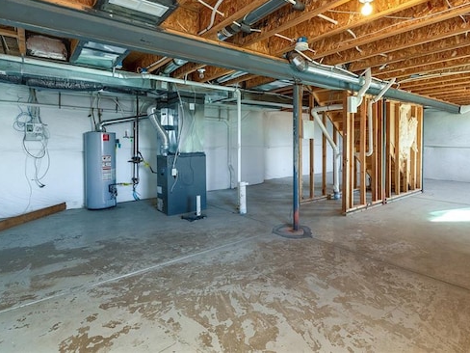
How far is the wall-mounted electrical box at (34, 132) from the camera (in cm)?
447.3
